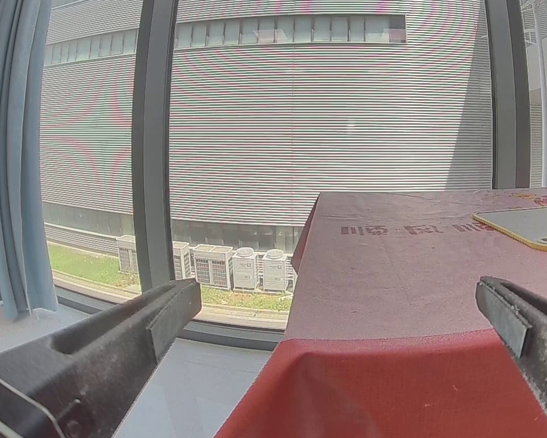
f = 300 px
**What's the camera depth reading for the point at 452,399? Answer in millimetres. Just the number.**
160

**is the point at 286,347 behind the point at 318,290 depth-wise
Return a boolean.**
False

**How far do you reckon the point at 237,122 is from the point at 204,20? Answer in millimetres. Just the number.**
491

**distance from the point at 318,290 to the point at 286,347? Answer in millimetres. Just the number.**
78

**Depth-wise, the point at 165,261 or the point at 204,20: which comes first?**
point at 204,20

